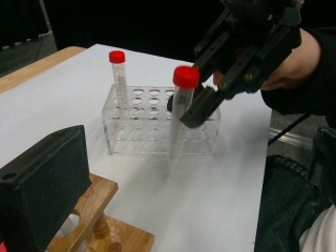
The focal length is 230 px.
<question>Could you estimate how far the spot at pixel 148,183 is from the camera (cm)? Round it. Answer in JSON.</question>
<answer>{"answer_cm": 30}</answer>
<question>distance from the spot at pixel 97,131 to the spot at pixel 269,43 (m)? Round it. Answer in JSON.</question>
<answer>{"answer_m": 0.29}</answer>
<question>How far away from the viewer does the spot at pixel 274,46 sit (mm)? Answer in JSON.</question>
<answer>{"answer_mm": 176}</answer>
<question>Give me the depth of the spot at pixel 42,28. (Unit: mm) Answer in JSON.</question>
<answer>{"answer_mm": 2392}</answer>
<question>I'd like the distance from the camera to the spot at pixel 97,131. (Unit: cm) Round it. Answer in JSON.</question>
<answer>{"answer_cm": 38}</answer>
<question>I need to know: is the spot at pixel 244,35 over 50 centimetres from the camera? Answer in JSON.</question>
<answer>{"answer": false}</answer>
